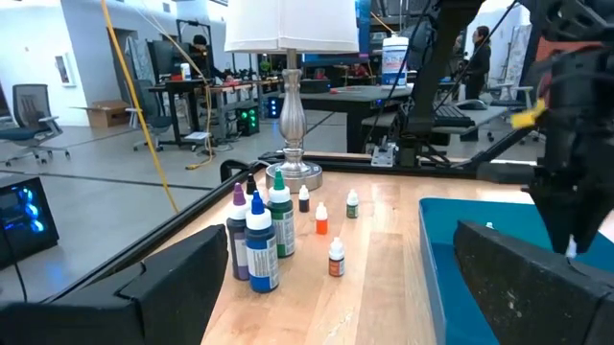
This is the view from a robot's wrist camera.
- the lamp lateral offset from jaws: 0.066 m left.
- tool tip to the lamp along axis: 0.422 m.
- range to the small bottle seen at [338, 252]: 0.382 m.
